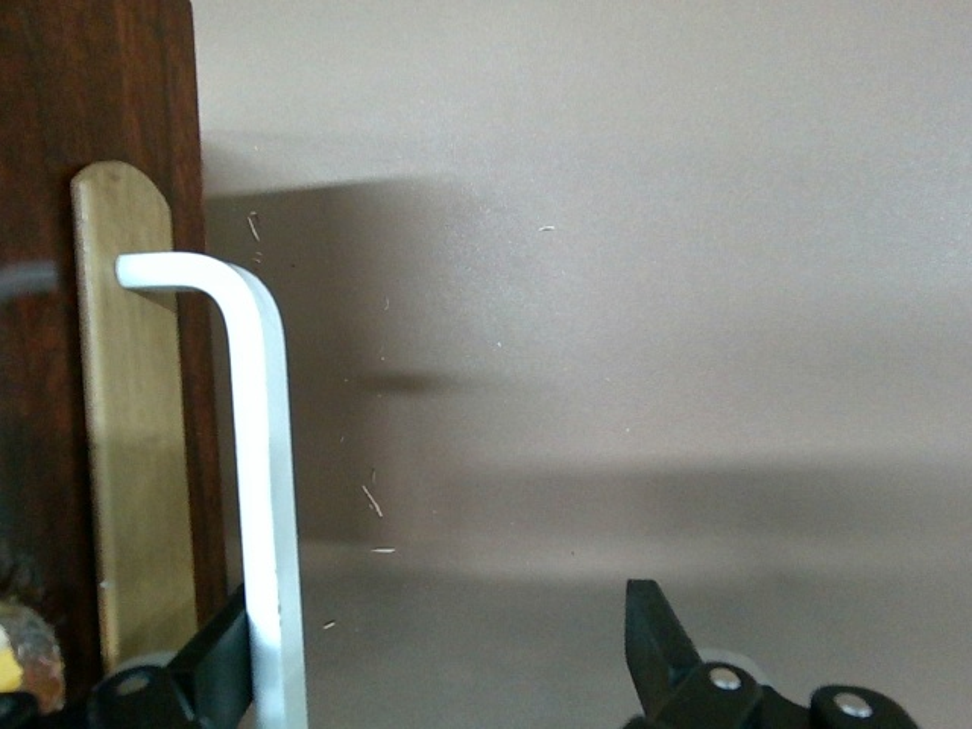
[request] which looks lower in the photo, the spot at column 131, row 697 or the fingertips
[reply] The spot at column 131, row 697
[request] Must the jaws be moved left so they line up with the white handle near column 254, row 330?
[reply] Yes
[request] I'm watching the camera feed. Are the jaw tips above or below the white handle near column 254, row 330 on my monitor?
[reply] Below
